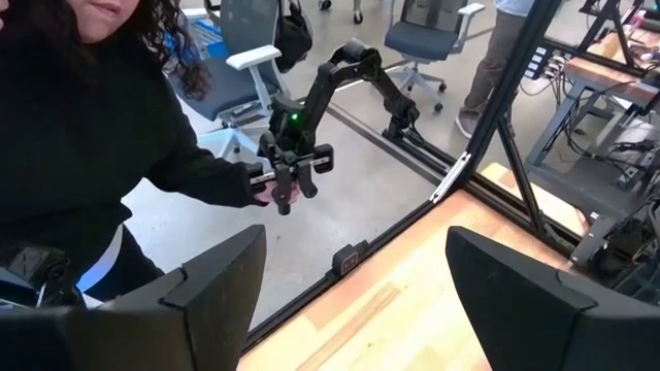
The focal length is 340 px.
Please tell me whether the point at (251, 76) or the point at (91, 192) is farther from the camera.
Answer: The point at (251, 76) is farther.
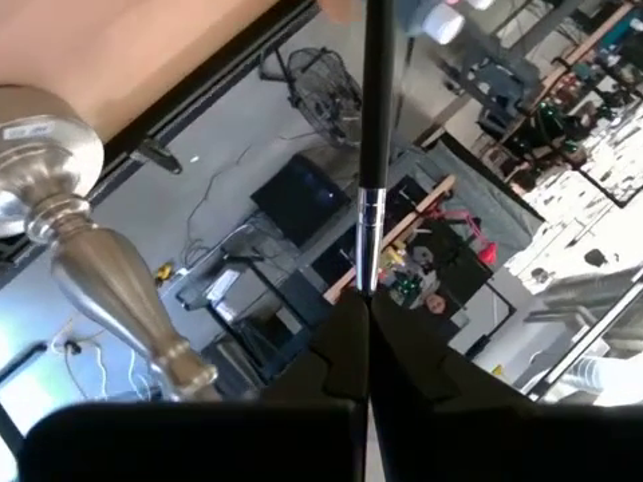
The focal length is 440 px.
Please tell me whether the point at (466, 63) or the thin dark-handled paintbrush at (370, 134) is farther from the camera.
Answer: The point at (466, 63) is farther.
